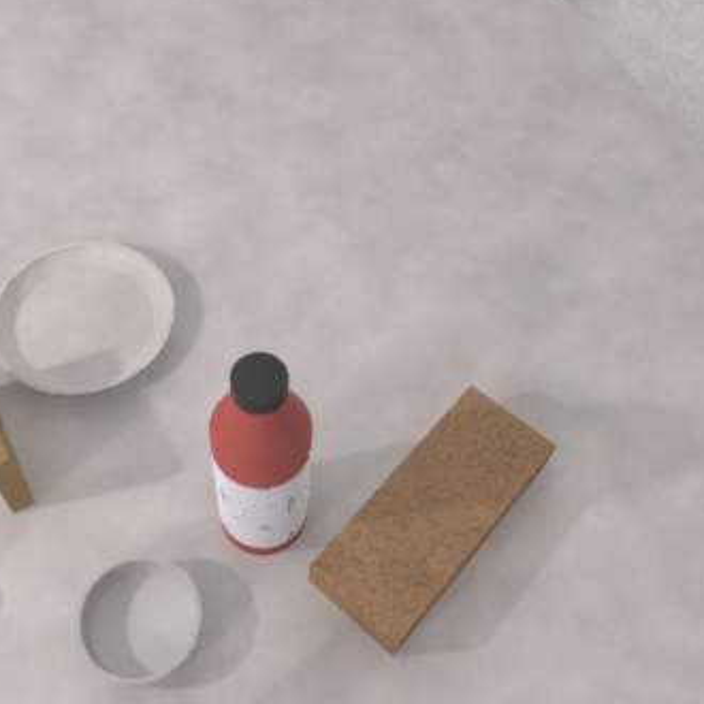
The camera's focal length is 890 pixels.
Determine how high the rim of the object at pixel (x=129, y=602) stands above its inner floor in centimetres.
1.9
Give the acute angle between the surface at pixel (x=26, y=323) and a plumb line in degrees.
89
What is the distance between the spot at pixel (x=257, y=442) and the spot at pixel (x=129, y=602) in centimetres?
17.2
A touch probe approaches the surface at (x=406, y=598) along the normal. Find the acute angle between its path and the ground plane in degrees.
90
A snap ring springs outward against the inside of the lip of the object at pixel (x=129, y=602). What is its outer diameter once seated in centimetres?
7.0
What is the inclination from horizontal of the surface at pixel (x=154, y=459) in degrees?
0
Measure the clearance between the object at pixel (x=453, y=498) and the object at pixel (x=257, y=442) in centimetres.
2.3
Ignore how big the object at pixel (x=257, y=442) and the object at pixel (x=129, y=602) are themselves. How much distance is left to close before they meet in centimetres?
3.8
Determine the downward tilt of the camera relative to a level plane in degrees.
58
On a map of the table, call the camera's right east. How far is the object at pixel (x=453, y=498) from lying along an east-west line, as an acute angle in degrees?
50
